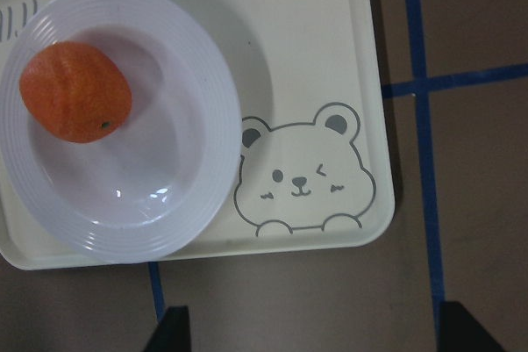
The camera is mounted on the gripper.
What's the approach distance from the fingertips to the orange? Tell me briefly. Estimated 13.6 cm.
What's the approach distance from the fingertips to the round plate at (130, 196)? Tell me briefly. Estimated 20.6 cm.
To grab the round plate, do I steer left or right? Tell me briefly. Left, no doubt.
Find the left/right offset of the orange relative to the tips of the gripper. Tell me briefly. Around 15.6 cm to the left.
